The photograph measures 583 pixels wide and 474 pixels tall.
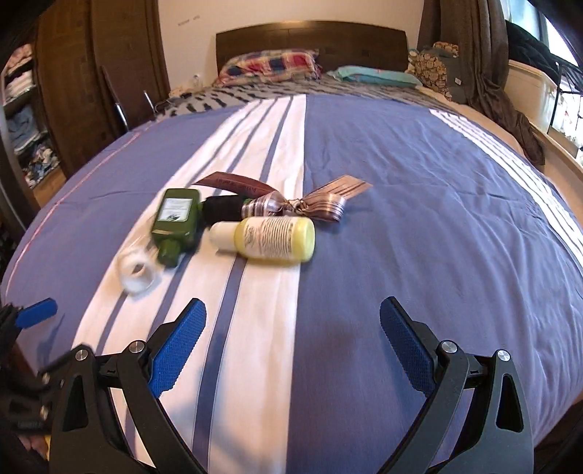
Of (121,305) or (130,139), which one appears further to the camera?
(130,139)

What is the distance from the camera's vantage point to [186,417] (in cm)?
8.7

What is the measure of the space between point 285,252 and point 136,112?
1.745 meters

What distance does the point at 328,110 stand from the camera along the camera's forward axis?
0.481m

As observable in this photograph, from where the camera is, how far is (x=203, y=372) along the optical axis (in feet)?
0.356

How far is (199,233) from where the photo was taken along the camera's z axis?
0.199 m

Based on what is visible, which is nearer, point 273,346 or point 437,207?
point 273,346

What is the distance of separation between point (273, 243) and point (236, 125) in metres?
0.417

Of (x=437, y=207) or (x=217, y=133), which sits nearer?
(x=437, y=207)

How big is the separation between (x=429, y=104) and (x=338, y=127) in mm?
729

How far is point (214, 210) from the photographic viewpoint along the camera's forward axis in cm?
19.5

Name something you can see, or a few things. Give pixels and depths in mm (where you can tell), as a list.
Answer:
- white cap [137, 274]: 146 mm
- wooden wardrobe [84, 73]
- bed [419, 219]: 185 mm
- green bottle [177, 219]: 180 mm
- brown striped ribbon bow [299, 204]: 194 mm

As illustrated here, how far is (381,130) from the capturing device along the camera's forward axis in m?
0.376

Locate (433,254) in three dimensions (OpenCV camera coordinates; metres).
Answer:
(0.113, 0.011, 0.153)

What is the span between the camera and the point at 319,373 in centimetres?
10.5

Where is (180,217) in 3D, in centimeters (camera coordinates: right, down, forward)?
(-9.8, -2.0, 18.2)

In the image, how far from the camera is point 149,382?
5.2cm

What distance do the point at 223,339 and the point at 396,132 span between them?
1.463ft
